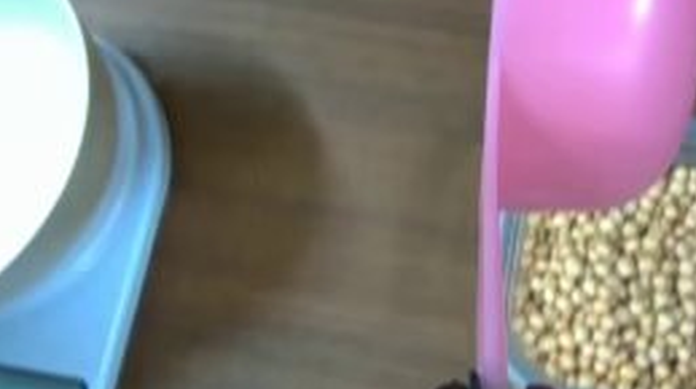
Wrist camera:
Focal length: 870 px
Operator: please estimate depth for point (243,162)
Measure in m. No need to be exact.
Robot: Point (243,162) sits about 0.44 meters away.
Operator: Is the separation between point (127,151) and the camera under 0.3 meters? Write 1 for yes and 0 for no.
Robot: 0
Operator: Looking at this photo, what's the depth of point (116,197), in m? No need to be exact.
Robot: It's roughly 0.41 meters from the lens.
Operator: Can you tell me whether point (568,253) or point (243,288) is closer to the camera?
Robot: Point (568,253) sits closer.
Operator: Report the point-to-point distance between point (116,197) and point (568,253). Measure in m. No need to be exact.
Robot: Around 0.20 meters, point to point.
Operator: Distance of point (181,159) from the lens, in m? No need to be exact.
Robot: Depth: 0.45 meters.
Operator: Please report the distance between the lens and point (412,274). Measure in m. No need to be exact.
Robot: Around 0.41 meters.
